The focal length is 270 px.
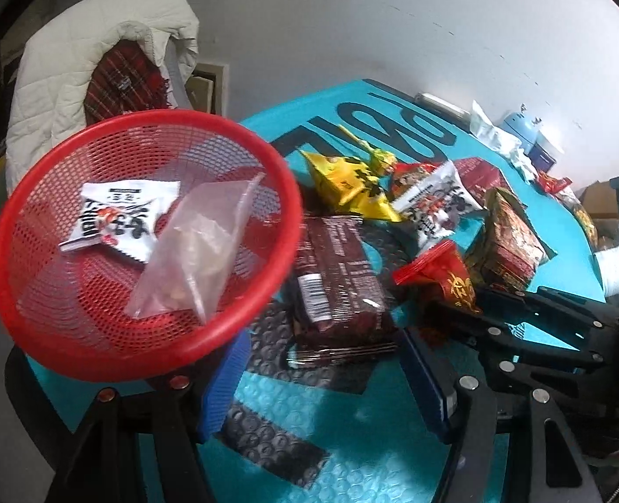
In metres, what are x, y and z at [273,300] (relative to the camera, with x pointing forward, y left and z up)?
(0.154, 0.021, -0.028)

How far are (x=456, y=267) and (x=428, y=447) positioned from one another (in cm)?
11.2

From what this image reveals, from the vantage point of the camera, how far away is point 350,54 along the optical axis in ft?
1.667

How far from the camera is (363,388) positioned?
0.433 feet

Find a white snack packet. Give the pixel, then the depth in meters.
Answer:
[121,216], 0.124 meters

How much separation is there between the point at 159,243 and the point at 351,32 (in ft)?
2.080

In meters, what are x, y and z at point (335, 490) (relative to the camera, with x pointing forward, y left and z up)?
(0.094, -0.012, -0.119)

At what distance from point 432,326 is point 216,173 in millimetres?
176

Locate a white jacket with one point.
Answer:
[82,72]

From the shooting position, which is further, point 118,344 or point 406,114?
point 406,114

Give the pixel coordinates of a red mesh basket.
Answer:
(51, 278)

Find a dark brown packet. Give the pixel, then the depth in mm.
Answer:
[340,278], 145 mm

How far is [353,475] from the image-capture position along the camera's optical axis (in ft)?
0.330

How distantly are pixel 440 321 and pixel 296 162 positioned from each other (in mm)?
180

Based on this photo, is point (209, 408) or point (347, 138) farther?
point (347, 138)

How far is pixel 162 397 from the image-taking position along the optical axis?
6.4cm

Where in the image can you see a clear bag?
(191, 243)

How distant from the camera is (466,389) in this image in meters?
0.064

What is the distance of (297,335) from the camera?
0.135 meters

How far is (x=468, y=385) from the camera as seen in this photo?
2.60 inches

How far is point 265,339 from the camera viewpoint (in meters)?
0.139
